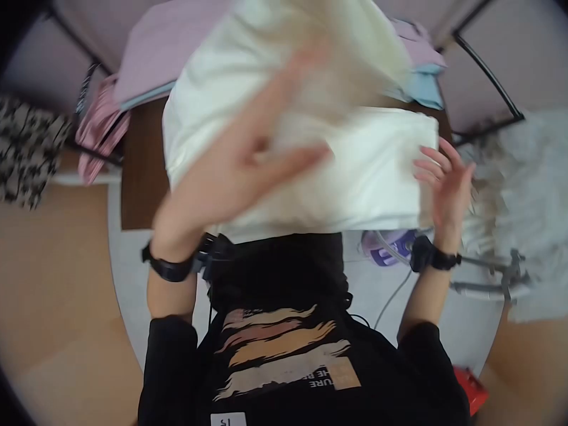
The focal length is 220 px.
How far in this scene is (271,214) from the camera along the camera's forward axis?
1.255ft

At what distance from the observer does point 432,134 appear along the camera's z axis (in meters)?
0.36

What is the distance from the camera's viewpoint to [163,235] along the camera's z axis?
0.16 metres

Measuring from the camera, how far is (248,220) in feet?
1.29

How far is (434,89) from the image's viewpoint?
1.186 feet

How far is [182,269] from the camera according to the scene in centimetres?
19.9

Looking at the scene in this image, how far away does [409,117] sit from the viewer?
0.36 metres

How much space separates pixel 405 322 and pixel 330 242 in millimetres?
286

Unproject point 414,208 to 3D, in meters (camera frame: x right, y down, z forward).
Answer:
(0.262, -0.011, 0.382)

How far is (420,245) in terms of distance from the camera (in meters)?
0.33

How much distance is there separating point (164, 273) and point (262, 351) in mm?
151

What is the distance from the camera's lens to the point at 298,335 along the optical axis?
0.27m

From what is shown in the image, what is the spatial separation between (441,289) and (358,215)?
222 mm

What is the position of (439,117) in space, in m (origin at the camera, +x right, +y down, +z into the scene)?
(0.360, -0.233, 0.381)

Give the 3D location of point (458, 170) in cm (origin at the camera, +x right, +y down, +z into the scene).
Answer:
(28.2, -7.3, 26.6)
